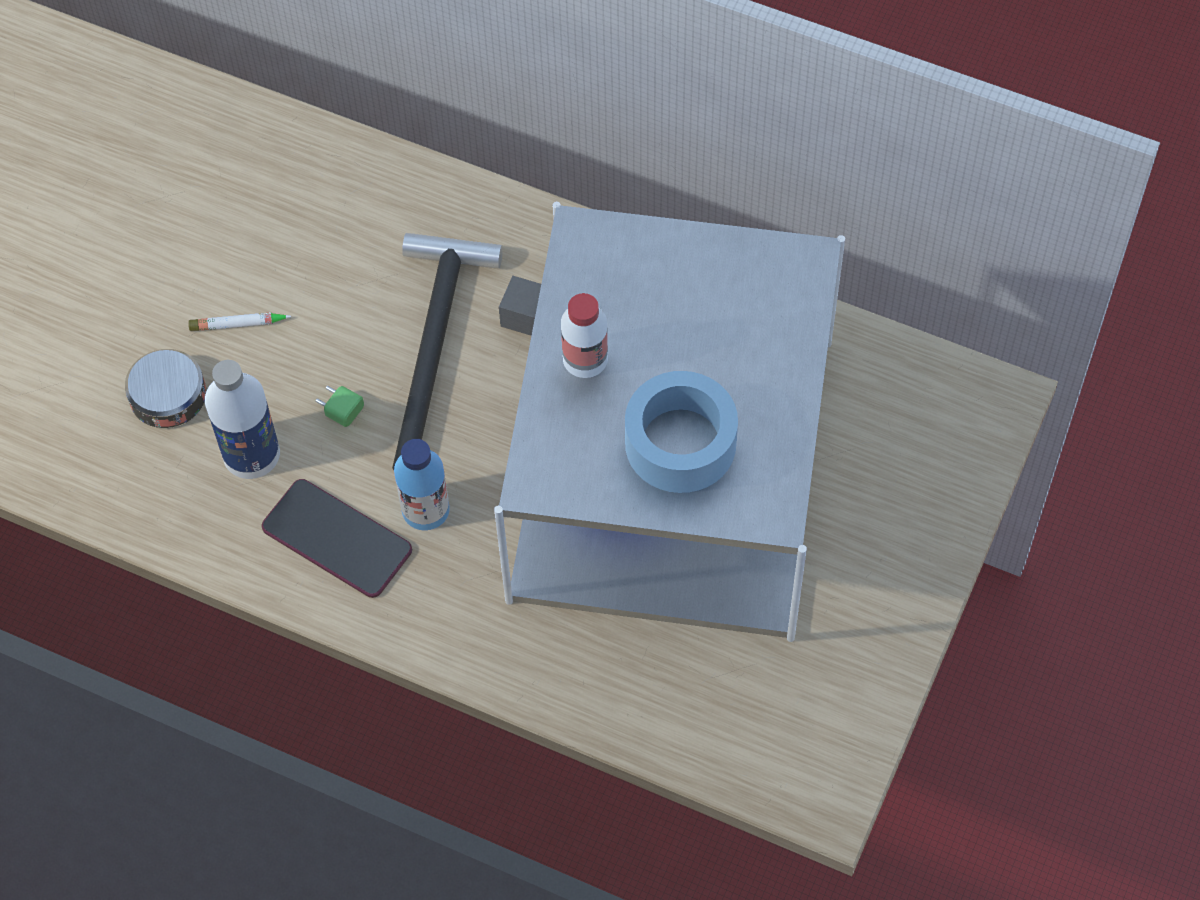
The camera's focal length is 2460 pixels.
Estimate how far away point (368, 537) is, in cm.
261.2
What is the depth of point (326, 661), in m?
3.54
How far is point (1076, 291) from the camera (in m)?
2.92
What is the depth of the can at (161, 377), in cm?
280.7
